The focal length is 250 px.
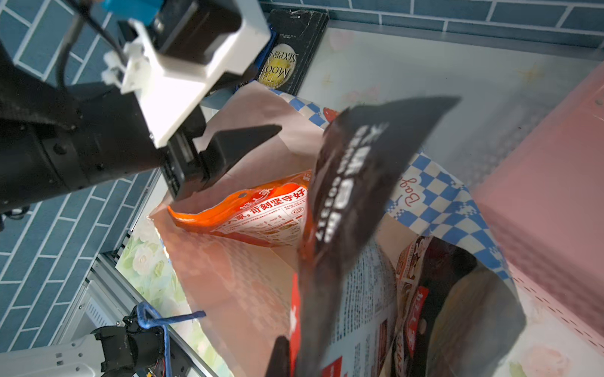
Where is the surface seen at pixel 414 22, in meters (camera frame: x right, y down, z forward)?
(0.215, -0.299, 0.523)

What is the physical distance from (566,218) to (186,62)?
19.03 inches

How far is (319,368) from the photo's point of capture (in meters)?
0.062

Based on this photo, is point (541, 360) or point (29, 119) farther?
point (541, 360)

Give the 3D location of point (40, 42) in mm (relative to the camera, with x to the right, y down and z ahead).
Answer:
(-465, -242, 428)

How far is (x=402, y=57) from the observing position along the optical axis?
50.8 centimetres

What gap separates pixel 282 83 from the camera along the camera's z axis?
0.560 m

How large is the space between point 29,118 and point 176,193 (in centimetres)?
8.7

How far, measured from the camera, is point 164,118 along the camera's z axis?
13.9 cm

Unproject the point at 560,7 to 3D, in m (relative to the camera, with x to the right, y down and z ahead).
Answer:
(0.366, -0.241, 0.400)

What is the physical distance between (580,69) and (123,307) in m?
0.948

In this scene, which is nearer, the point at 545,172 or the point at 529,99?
the point at 545,172

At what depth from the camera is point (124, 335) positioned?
421 millimetres

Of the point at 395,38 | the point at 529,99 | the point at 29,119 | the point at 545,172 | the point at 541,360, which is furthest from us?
the point at 395,38

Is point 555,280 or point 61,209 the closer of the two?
point 555,280

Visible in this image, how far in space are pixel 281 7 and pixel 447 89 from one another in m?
0.430

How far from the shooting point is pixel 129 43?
0.124 meters

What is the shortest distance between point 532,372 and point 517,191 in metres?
0.222

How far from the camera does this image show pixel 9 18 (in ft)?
1.283

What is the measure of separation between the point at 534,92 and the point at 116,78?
21.42 inches

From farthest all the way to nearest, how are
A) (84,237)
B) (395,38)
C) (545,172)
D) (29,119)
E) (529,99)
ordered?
(84,237) → (395,38) → (529,99) → (545,172) → (29,119)

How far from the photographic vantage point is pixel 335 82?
54.0 centimetres

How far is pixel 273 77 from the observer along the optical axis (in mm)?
572
